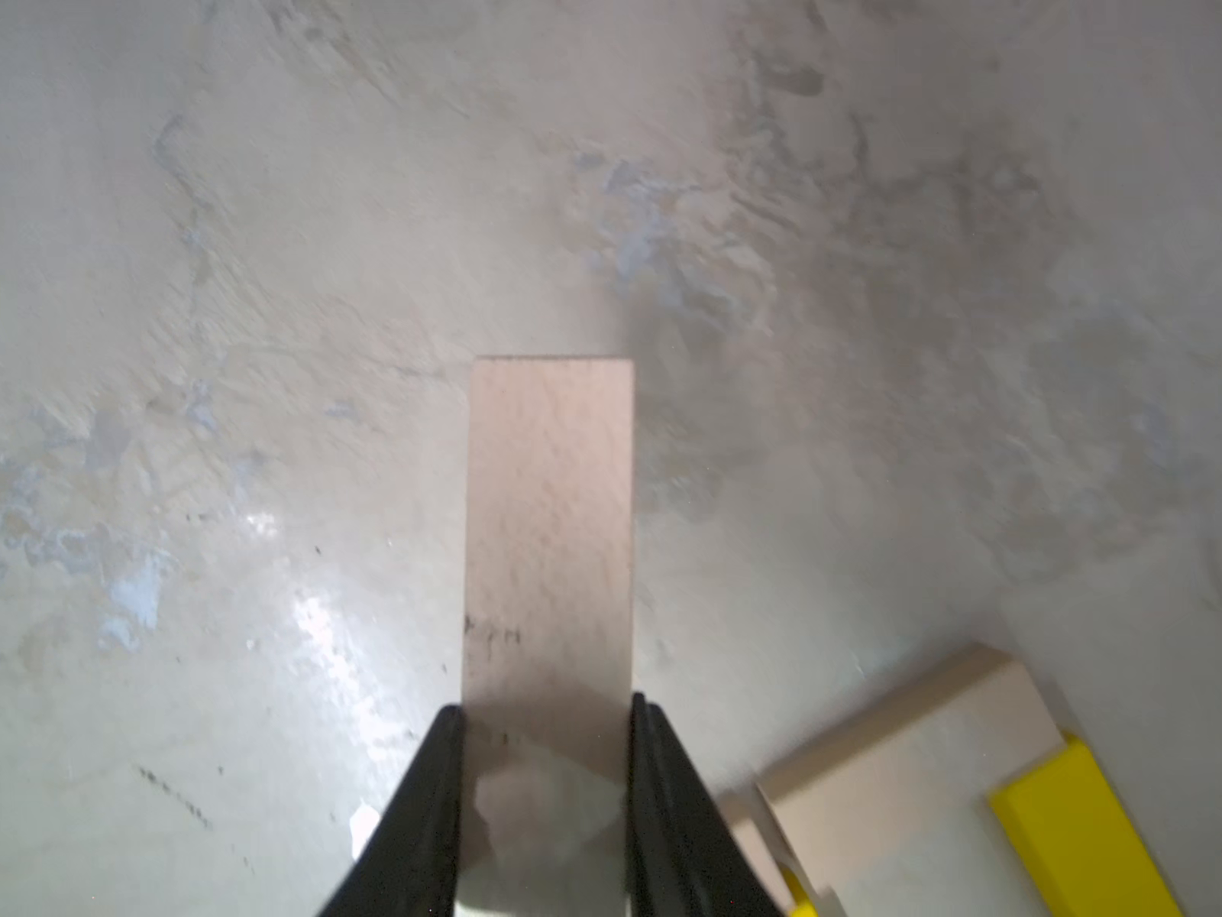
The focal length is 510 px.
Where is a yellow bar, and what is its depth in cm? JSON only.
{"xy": [1082, 851], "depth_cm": 16.0}
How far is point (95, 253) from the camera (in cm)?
18.1
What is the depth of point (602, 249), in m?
0.18
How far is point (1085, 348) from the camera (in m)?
0.18
